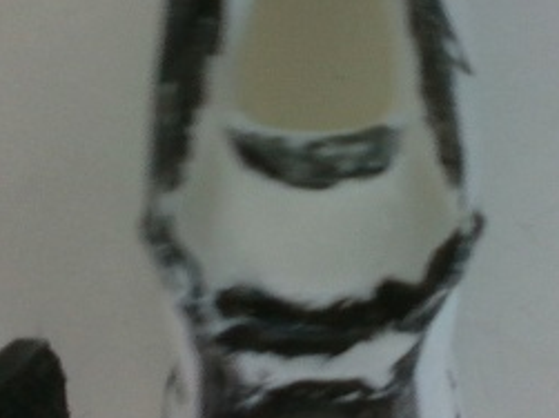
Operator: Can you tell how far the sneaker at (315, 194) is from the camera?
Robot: ~14.0 centimetres
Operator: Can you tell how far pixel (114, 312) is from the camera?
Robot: ~20.6 centimetres
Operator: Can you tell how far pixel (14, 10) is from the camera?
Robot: ~19.3 centimetres
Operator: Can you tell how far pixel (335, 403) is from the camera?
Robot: ~15.5 centimetres
